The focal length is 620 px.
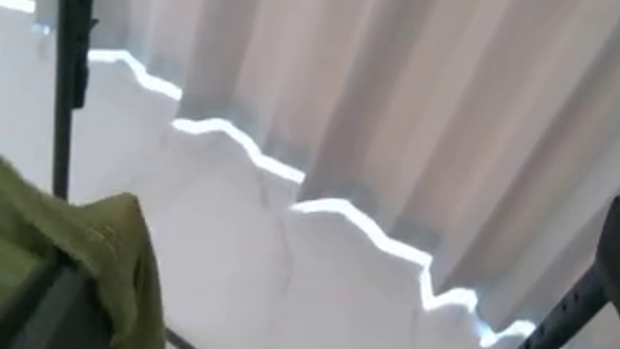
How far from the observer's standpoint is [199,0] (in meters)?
1.582

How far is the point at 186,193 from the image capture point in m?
1.542

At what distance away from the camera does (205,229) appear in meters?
1.467

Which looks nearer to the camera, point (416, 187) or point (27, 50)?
point (416, 187)

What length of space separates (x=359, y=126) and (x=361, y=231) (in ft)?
0.933

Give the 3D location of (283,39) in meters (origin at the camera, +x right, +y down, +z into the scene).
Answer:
(-0.064, -0.326, 1.538)

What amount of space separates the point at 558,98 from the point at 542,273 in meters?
0.396

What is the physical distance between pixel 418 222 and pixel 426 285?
6.34 inches

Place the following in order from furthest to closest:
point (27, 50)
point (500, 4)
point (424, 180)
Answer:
1. point (27, 50)
2. point (424, 180)
3. point (500, 4)

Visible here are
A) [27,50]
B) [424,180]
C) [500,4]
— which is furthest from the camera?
[27,50]

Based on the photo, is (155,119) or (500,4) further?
(155,119)

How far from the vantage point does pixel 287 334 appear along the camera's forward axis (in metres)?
1.310

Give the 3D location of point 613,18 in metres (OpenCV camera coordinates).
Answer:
(0.553, -0.284, 1.132)

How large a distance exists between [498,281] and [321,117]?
59.4 cm

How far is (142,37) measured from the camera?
1.790 m

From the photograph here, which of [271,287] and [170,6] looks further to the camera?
[170,6]

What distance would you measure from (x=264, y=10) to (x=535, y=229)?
2.705 feet

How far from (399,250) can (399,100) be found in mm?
397

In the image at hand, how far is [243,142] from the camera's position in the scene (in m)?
1.734

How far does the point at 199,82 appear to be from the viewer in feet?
5.495

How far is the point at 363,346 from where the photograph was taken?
134.8 centimetres

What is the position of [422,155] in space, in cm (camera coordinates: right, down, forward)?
(26.7, -4.3, 146.5)

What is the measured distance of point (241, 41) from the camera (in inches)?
63.29
